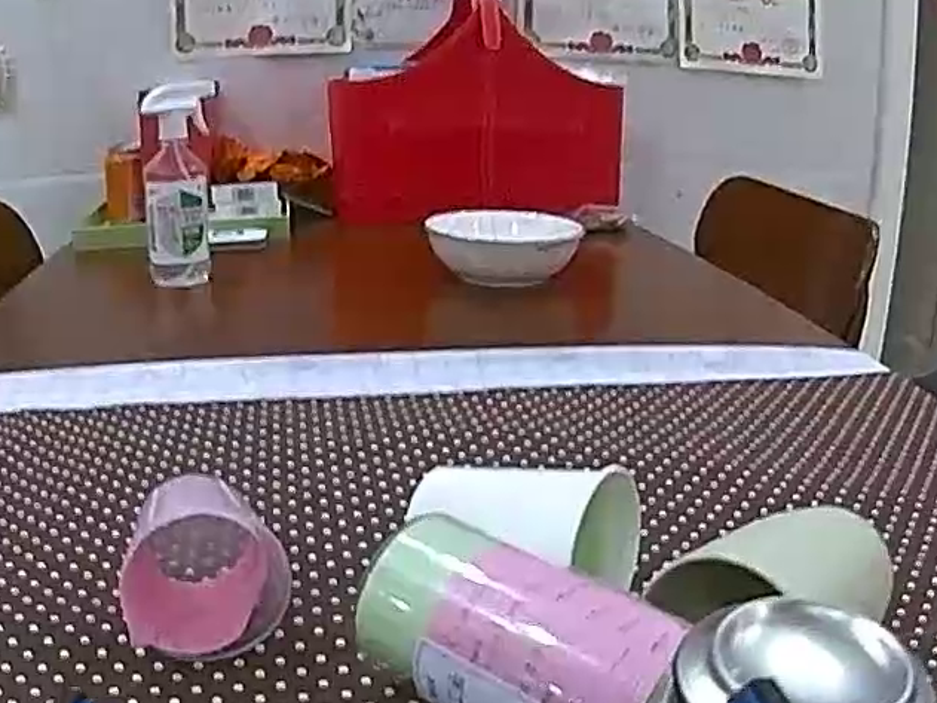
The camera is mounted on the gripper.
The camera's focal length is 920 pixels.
### Imagine the robot picked up the white bowl at pixel (490, 250) and placed it at the white cup at pixel (581, 517). Would it have moved the object closer to the camera or farther from the camera?
closer

### which direction in depth does the white bowl at pixel (490, 250) travel to get to the pink cup at pixel (201, 586): farther from the camera or closer to it?
closer

### In the image, should the white bowl at pixel (490, 250) move up or down to reach the pink cup at pixel (201, 586)?
down

### In terms of the image's left and right, which way does the white bowl at pixel (490, 250) go to reach the pink cup at pixel (201, 586)?
left

### Is the white cup at pixel (581, 517) to the right of the pink cup at pixel (201, 586) or to the left of it, in the image?
right

### Which direction in the image, down or up, should the white cup at pixel (581, 517) be moved toward the white bowl at pixel (490, 250)?
up

### Please say whether the pink cup at pixel (201, 586) is narrow enough for gripper fingers that open to 0.16 metres.
yes

